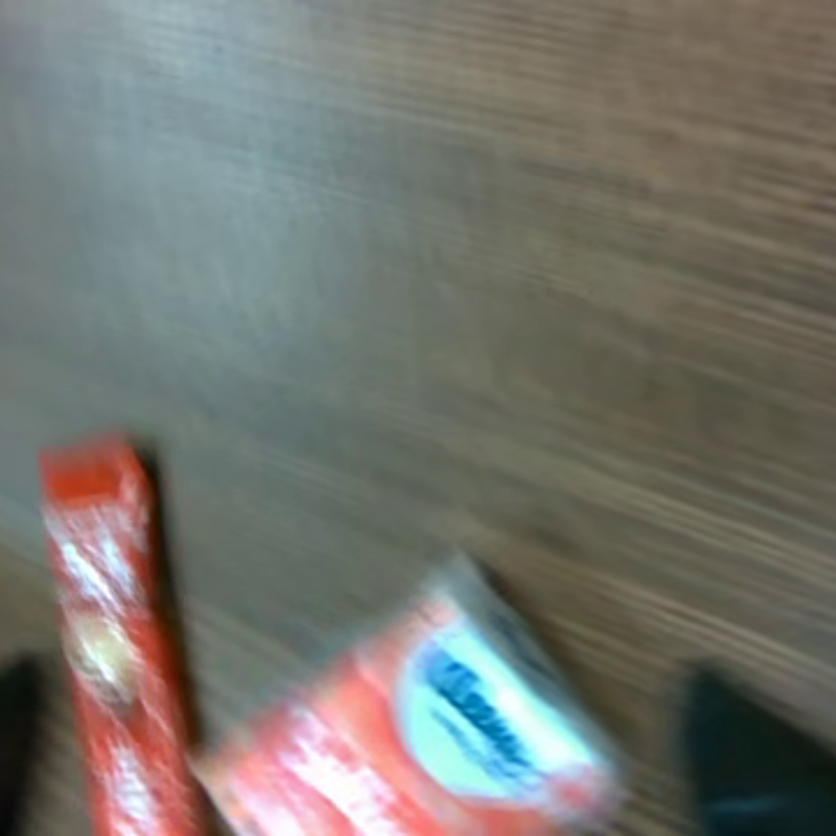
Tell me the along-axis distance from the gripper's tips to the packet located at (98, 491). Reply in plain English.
Approx. 3.7 in.

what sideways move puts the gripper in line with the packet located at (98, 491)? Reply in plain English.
2.7 in left or so.

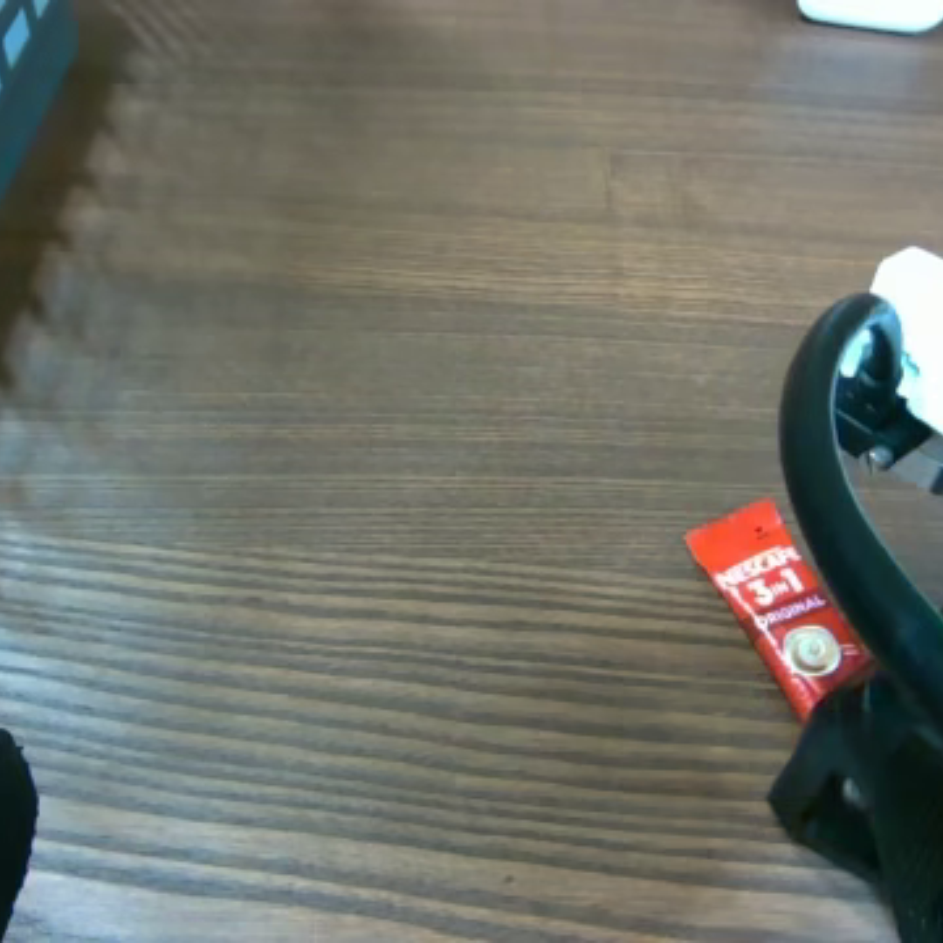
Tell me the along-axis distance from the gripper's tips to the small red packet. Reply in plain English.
Approx. 7.0 in.

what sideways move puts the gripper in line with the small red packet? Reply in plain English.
3.8 in right or so.

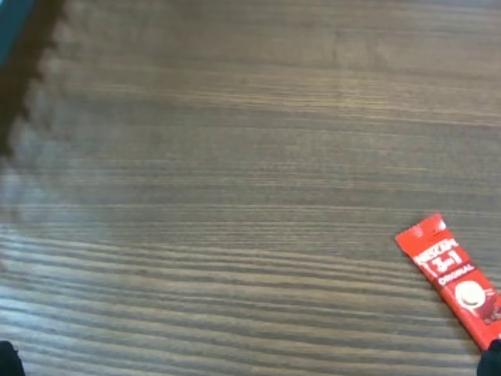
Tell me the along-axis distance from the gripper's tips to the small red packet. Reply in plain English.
Approx. 5.3 in.

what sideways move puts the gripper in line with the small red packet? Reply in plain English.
5.3 in right or so.

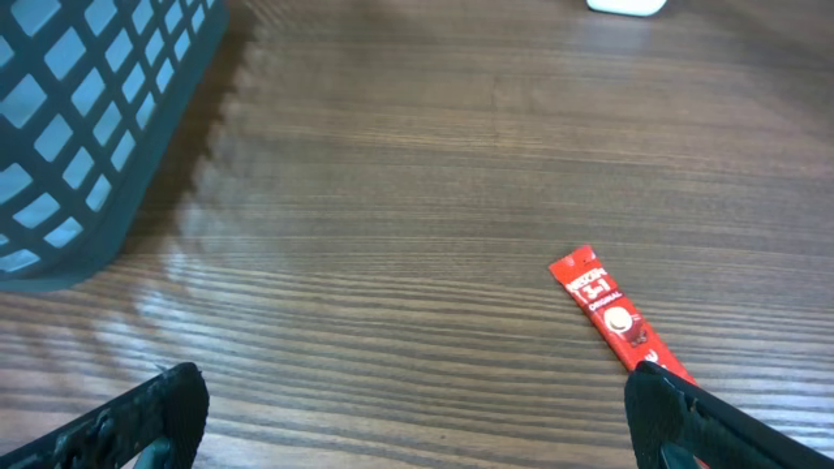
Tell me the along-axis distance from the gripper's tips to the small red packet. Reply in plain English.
Approx. 5.5 in.

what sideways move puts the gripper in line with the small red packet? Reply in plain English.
5.2 in right or so.

